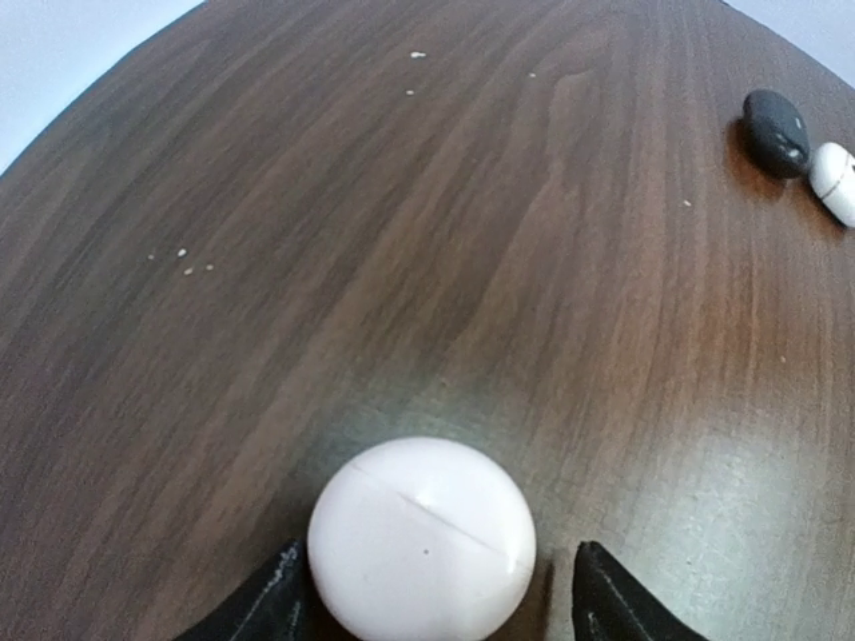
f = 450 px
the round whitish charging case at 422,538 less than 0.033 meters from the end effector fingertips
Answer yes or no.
Yes
